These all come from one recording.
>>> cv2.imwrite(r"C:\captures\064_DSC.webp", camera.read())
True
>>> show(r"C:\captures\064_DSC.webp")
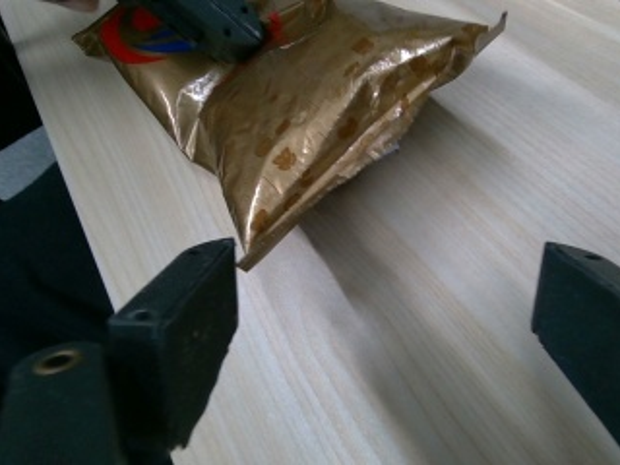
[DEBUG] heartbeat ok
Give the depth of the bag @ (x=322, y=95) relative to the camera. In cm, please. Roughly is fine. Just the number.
13
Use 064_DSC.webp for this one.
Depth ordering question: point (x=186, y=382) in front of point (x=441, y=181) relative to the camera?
Yes
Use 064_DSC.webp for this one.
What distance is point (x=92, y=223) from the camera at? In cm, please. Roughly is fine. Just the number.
21
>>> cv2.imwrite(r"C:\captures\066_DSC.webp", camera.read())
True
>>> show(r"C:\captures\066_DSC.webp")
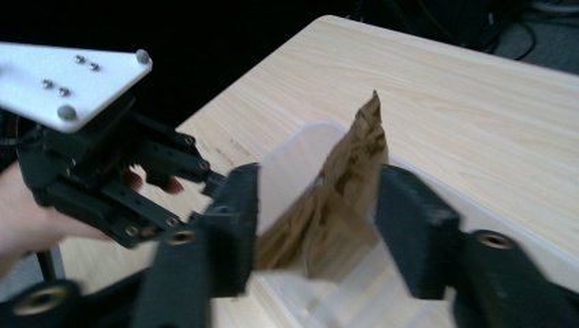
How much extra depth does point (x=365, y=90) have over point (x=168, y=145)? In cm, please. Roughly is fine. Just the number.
21
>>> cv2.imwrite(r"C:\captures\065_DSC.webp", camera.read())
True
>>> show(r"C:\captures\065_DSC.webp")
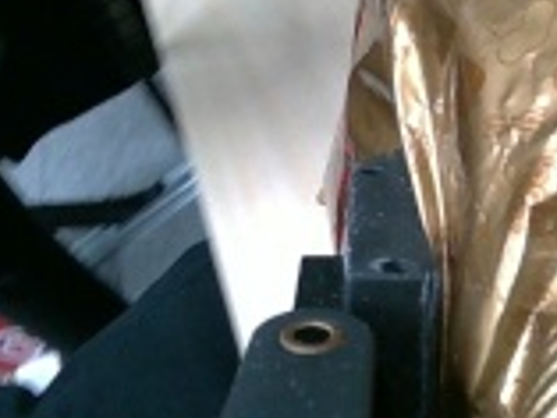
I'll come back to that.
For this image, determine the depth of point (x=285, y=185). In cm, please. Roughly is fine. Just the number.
28
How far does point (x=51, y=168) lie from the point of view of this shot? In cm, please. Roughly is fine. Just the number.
151
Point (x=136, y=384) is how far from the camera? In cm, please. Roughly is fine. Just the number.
34
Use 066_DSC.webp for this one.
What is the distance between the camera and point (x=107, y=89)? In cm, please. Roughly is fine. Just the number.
16
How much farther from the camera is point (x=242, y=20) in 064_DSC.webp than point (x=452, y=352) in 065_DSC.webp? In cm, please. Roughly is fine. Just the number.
9
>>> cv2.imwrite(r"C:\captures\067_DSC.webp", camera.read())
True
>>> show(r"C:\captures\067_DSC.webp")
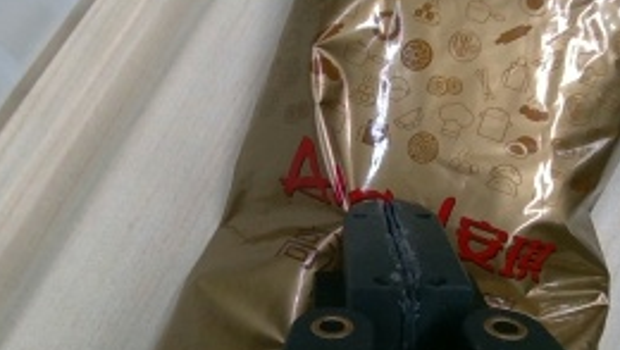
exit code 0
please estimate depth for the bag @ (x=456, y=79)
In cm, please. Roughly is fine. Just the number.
10
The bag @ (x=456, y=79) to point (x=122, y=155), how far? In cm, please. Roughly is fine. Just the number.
8
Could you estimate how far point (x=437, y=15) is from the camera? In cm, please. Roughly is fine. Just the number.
10
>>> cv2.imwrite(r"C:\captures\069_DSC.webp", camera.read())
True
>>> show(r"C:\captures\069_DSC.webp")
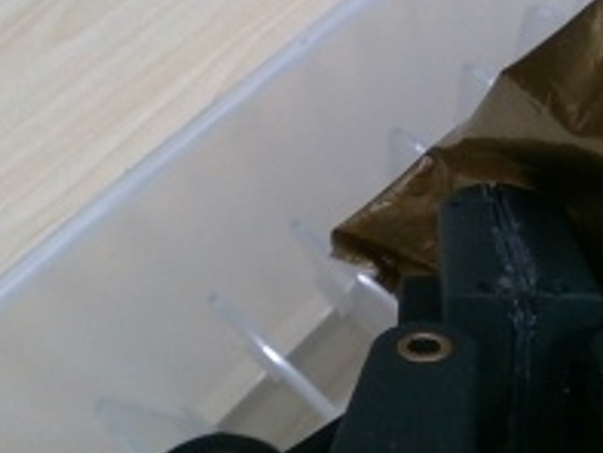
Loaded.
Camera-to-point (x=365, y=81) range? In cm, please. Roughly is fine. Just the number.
15
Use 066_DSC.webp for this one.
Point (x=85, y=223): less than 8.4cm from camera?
No
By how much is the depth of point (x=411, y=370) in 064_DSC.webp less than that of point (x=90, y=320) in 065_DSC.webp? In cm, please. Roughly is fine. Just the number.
41
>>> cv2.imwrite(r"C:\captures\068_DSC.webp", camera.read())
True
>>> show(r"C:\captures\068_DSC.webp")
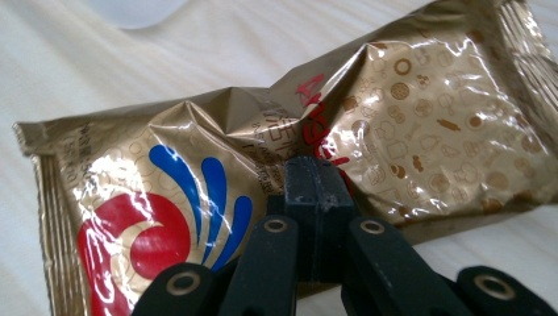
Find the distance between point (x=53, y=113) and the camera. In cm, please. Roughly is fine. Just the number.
14
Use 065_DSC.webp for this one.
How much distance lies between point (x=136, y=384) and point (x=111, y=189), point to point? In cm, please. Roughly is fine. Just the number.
120
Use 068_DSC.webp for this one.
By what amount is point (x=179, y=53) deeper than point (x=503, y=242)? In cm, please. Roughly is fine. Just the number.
3
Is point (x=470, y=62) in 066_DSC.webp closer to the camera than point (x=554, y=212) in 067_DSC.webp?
No
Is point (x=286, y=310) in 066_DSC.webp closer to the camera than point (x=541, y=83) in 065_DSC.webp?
No
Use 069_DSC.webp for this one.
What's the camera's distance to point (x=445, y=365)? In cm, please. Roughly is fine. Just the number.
7
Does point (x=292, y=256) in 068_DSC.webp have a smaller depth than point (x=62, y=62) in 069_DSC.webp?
Yes
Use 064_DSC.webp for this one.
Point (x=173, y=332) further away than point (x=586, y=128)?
No
